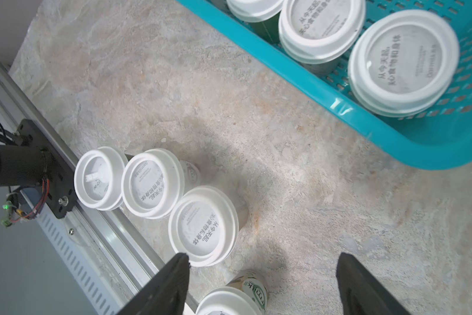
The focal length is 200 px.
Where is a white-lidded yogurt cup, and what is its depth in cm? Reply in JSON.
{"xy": [209, 216], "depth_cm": 19.3}
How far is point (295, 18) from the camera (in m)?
0.180
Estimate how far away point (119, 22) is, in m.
0.355
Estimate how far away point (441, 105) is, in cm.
15.1
